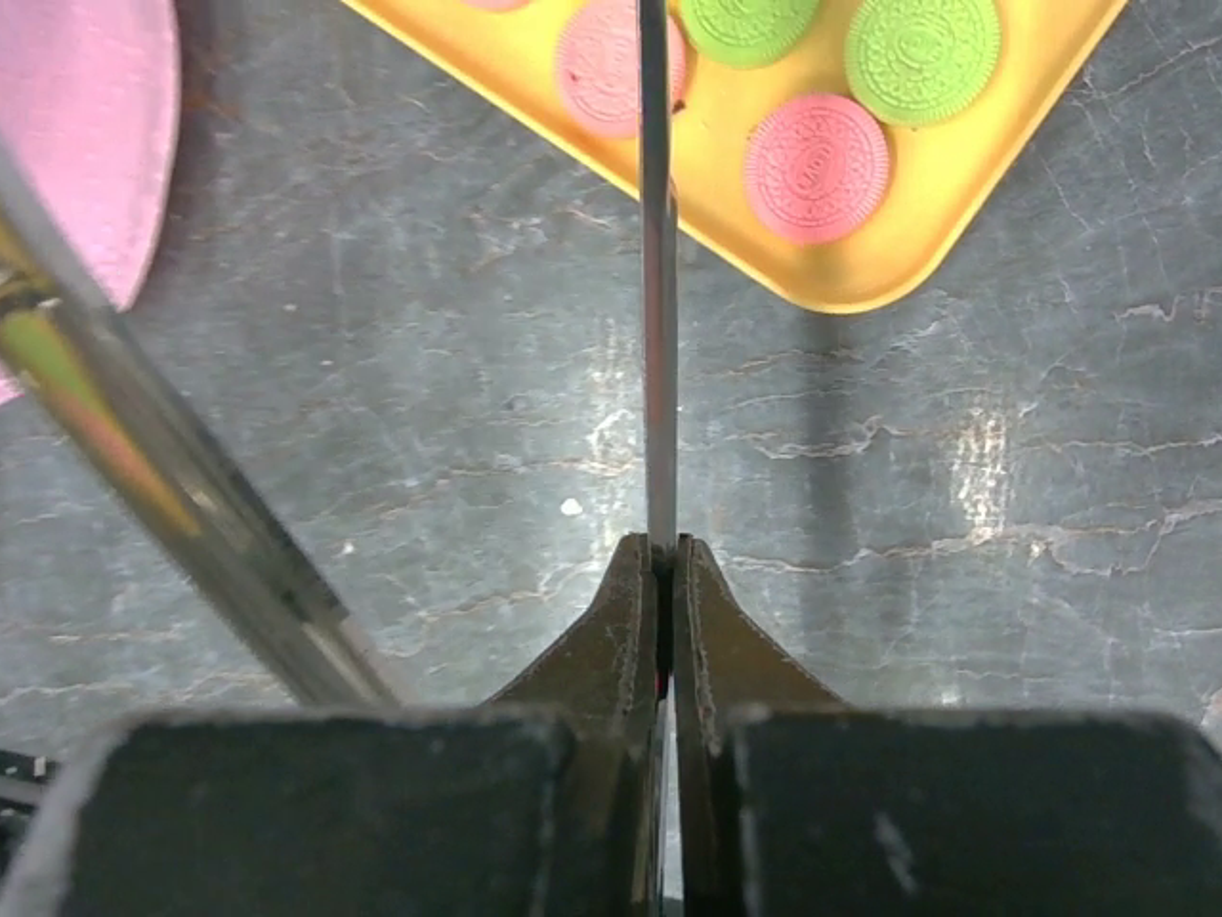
To pick up the pink macaron at pixel (820, 148), how wide is it across? Measure in cm. Leave out the unit.
4.4
Depth of the yellow tray at pixel (846, 276) from the viewer? Measure in cm. Leave out the unit.
25.7
I need the actual distance from the green macaron at pixel (921, 42) to the yellow tray at pixel (846, 276), not the on-screen one. Measure in cm. Leave out the unit.
6.9
